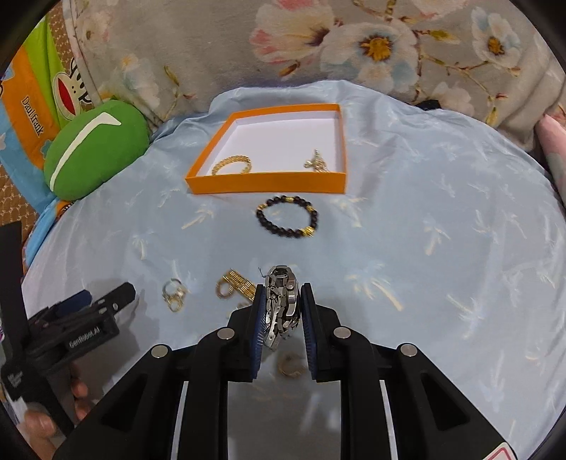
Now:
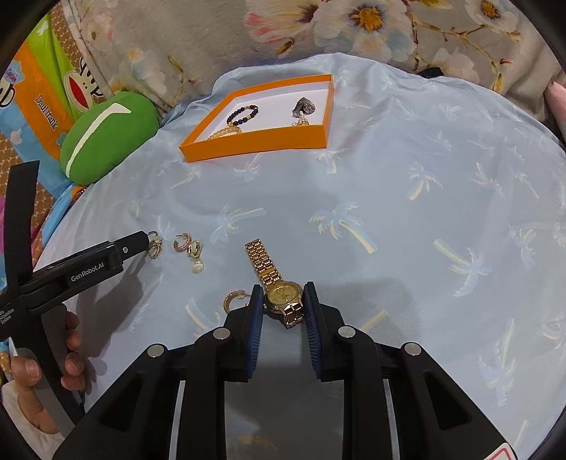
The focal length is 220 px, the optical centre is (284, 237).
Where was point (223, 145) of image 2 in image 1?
[235, 182]
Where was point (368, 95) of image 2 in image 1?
[376, 132]
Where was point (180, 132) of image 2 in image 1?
[179, 155]
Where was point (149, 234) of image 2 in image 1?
[167, 283]
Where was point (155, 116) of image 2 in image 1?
[146, 131]
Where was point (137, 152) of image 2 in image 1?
[128, 171]
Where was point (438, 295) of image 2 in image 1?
[451, 340]
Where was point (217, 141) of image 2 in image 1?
[229, 177]
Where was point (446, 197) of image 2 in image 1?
[454, 250]
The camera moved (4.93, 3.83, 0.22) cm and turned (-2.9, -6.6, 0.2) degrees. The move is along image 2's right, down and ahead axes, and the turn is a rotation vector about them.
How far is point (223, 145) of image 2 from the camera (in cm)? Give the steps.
In image 1: (235, 182)
Lens distortion: too large to triangulate
Depth ≈ 25.3 cm
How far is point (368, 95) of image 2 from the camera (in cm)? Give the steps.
In image 1: (376, 132)
Lens distortion: too large to triangulate
Depth ≈ 28.1 cm
